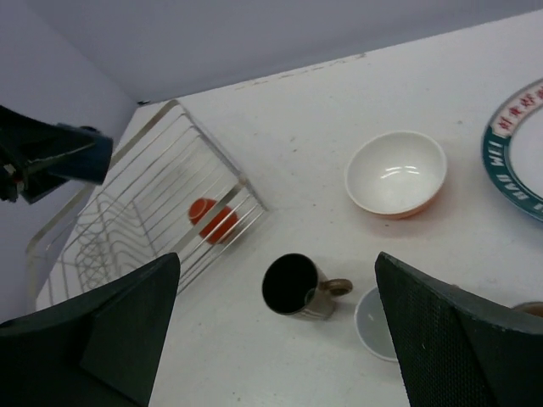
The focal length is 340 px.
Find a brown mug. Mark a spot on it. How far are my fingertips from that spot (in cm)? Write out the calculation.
Where the fingertips would meet: pixel (275, 249), depth ≈ 14.9 cm
Brown mug: pixel (297, 290), depth ≈ 40.6 cm
Ahead = object depth - fingertip depth = 40.6 - 14.9 = 25.7 cm
Right of the fingertips ≈ 2.4 cm
Down from the fingertips ≈ 8.1 cm
Total distance = √(ahead² + right² + down²) = √(25.7² + 2.4² + 8.1²) = 27.1 cm
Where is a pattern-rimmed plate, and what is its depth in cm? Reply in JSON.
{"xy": [513, 135], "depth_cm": 36.1}
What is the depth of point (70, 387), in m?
0.073
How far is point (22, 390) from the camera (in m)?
0.062
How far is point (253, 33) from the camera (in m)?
0.658
